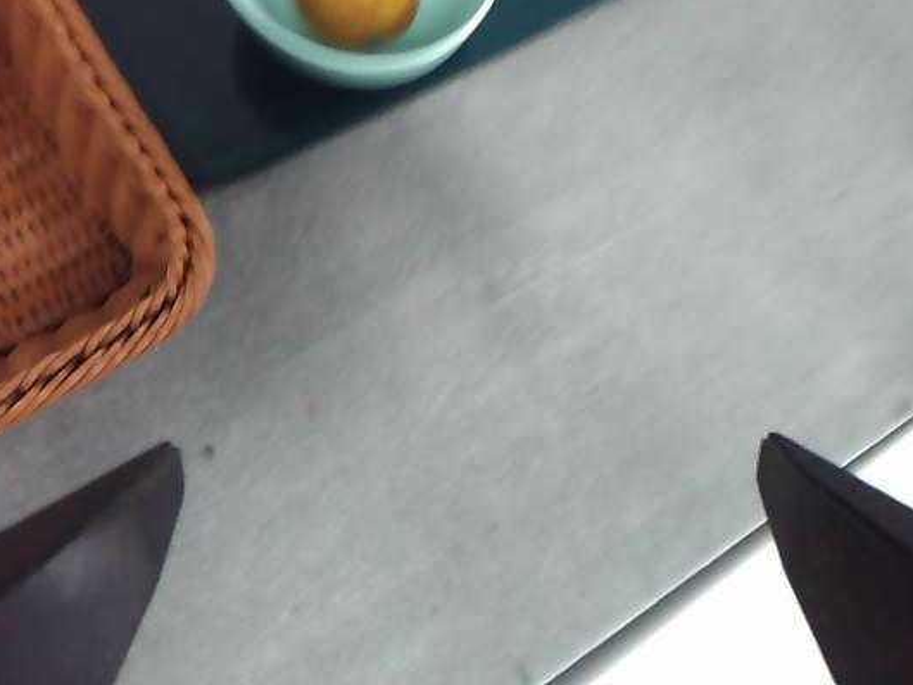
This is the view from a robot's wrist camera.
can u tell if the wicker basket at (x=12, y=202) is left or right of gripper
Left

Is the gripper going to be short of the wicker basket even after moving 30 centimeters in the direction it points?
Nope

